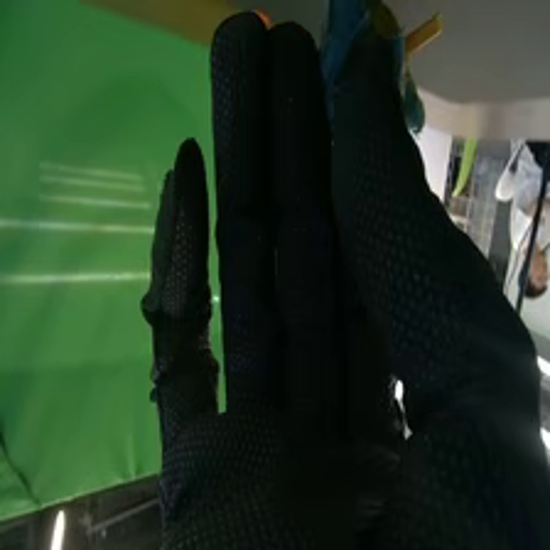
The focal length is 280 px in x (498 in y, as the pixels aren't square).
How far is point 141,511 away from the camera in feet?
9.62

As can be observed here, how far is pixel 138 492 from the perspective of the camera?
298.5cm
